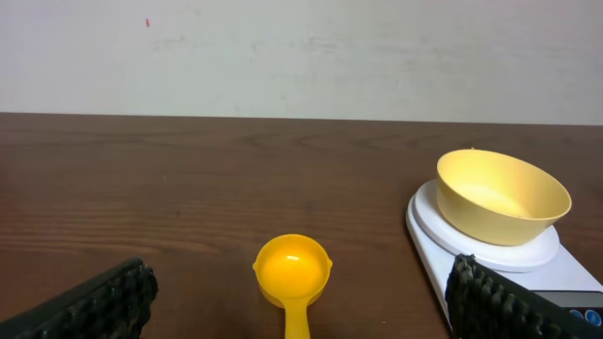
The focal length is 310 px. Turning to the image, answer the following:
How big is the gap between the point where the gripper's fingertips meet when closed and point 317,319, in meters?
0.183

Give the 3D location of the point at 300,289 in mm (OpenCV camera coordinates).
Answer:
(-3, 108, 275)

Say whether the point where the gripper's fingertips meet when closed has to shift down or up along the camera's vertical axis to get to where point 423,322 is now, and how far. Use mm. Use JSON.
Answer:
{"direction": "down", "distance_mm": 95}

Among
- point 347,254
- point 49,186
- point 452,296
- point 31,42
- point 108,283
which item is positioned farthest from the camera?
point 31,42

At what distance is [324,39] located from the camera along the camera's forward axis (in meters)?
0.540

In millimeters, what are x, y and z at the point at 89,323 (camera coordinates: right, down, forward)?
(-47, 33, 66)

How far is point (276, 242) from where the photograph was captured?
0.927 ft

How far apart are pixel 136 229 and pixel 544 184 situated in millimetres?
430

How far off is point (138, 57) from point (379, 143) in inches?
17.60

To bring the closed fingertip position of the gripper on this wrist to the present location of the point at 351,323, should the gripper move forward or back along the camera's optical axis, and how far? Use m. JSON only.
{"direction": "forward", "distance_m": 0.157}

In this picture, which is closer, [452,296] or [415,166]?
[452,296]

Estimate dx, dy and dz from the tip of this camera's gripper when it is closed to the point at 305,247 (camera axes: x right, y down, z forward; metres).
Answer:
(0.003, 0.038, 0.190)

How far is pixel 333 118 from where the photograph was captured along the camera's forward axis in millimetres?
621

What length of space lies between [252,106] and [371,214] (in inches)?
13.27

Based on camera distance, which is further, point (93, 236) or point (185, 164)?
point (185, 164)

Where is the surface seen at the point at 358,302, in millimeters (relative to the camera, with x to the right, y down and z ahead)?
(48, 117, 268)

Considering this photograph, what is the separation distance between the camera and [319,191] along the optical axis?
0.407 meters

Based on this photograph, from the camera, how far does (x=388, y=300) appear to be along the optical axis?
10.69 inches

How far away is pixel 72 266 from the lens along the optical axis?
0.287m

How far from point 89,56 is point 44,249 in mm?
369

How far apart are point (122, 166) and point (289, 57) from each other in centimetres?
32.9

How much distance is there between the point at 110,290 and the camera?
0.240 ft

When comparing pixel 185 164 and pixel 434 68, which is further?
pixel 434 68

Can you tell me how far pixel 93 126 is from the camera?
0.542m

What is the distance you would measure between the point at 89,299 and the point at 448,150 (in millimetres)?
551

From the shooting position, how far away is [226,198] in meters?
0.386

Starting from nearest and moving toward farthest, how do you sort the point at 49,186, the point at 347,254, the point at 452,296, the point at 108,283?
the point at 108,283, the point at 452,296, the point at 347,254, the point at 49,186
